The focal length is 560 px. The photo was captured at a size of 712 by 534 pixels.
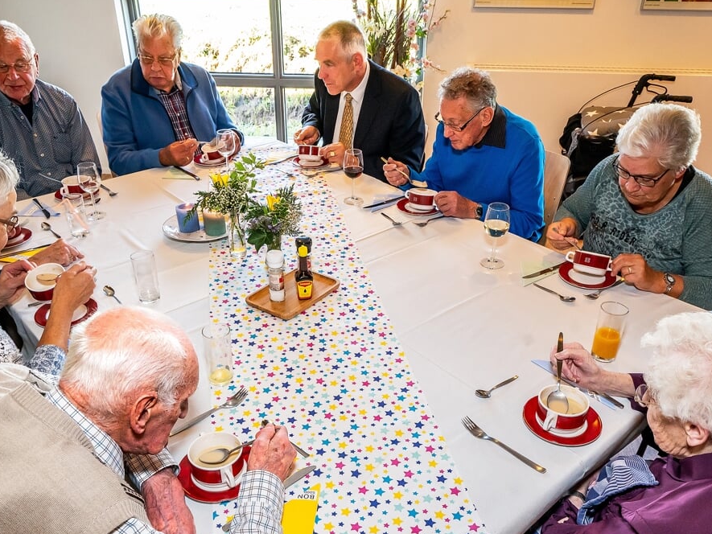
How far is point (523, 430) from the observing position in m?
1.43

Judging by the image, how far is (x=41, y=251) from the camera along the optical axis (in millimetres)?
2165

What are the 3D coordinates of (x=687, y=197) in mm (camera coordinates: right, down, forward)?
(1224, -254, 2107)

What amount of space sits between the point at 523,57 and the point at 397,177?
2786 millimetres

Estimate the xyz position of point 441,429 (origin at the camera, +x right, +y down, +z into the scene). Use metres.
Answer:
(0.22, 0.42, 1.42)

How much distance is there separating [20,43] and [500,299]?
2.87 metres

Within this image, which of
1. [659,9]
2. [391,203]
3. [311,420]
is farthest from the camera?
[659,9]

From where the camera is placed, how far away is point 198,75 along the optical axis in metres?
3.58

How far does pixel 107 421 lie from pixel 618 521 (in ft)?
3.61

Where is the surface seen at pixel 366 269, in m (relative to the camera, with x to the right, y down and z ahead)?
(0.04, 0.01, 2.17)

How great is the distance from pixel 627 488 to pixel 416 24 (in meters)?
4.36

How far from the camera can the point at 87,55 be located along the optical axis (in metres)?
5.12

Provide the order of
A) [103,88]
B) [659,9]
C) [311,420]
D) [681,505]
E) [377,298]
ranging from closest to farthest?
[681,505]
[311,420]
[377,298]
[103,88]
[659,9]

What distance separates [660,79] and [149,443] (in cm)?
500

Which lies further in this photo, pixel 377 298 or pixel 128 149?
pixel 128 149

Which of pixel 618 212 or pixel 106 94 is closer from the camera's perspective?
pixel 618 212

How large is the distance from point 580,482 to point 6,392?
1.32 metres

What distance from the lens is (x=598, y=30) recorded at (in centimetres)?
485

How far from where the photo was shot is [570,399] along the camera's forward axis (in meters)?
1.48

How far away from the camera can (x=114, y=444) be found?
115cm

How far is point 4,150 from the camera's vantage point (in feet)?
10.6

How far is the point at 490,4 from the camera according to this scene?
190 inches

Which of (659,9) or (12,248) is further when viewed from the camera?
(659,9)
